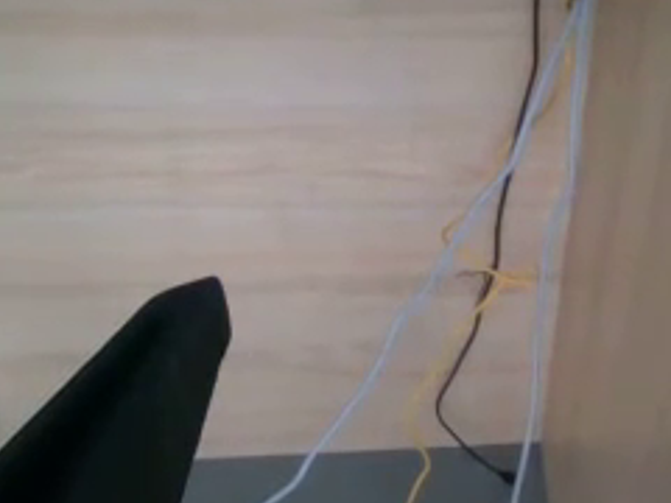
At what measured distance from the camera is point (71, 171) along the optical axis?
990 millimetres

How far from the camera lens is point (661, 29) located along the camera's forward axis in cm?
61.6

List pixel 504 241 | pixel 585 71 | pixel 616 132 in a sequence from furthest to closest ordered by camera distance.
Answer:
1. pixel 504 241
2. pixel 585 71
3. pixel 616 132

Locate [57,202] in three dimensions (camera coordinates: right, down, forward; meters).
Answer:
(-0.268, -0.043, 1.014)

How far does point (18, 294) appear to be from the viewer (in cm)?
109.9

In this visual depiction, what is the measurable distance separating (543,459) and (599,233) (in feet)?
1.53

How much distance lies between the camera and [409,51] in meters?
0.87

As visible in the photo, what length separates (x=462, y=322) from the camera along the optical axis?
108.0 cm

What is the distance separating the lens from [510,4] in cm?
83.3

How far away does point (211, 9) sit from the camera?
87.0cm

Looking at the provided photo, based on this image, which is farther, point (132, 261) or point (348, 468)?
point (348, 468)

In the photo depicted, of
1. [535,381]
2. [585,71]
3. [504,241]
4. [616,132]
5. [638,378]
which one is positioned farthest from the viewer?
[535,381]

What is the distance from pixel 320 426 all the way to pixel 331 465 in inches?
2.15

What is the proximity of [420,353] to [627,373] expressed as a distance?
0.42m

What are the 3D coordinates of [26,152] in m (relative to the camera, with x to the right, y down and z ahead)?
(-0.284, -0.089, 0.979)

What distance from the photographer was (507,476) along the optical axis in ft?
3.84

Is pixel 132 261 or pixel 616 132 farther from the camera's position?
pixel 132 261

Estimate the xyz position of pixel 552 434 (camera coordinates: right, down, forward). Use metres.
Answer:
(0.258, 0.221, 1.091)

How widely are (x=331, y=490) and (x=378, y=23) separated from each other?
60.7 centimetres

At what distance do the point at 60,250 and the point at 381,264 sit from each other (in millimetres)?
331

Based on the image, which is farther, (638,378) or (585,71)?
(585,71)

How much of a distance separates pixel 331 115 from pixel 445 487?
515mm

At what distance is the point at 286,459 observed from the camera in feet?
4.06
